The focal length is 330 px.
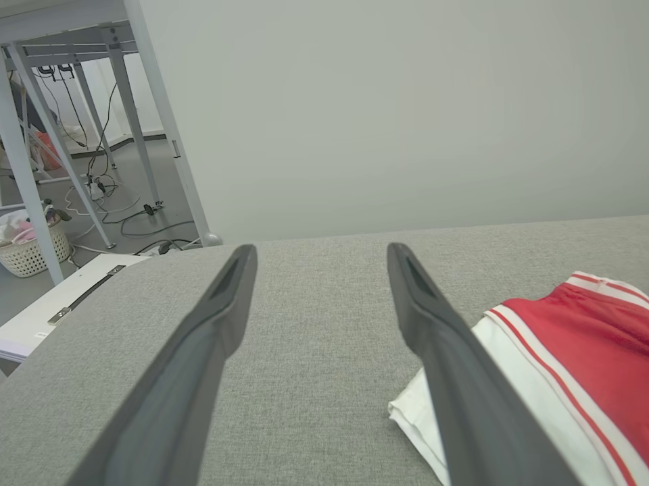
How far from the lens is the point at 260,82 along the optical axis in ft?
1.781

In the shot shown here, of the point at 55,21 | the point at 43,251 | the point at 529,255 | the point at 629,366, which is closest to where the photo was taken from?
the point at 629,366

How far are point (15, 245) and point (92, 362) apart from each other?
1.124 m

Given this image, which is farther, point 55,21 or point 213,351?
point 55,21

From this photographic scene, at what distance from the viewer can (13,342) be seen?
592 mm

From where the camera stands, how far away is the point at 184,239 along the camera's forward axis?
4.102 feet

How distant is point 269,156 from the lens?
0.614 m

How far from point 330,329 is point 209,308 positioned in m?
0.217

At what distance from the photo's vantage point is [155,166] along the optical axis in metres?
2.130

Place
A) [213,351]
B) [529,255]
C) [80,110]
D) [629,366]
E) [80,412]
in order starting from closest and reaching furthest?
1. [213,351]
2. [629,366]
3. [80,412]
4. [529,255]
5. [80,110]

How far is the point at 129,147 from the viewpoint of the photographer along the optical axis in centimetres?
279.5

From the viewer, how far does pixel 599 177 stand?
58.5 centimetres

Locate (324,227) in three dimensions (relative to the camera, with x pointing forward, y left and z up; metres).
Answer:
(0.690, 0.001, 0.034)

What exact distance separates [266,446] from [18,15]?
985mm

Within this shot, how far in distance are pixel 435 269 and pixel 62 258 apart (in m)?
1.371

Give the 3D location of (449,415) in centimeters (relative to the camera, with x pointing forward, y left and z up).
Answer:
(6.5, -2.4, -3.3)

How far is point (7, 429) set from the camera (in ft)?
0.784

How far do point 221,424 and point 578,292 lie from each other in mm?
283

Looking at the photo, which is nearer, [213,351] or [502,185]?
[213,351]

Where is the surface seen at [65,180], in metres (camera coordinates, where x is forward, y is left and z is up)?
(2.106, 1.755, 0.424)

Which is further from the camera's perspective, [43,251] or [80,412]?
[43,251]

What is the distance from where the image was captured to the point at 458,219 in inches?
25.59

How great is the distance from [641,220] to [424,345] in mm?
489
